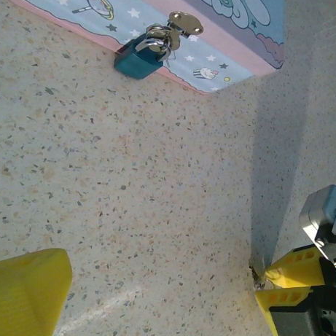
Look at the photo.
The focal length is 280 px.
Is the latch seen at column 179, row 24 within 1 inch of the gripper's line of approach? Nope
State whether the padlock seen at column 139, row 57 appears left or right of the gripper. Left
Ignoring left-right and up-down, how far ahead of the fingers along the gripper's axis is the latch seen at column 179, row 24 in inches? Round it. 4 inches
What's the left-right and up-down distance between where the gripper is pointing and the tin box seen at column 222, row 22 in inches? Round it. Right 0 inches, up 3 inches
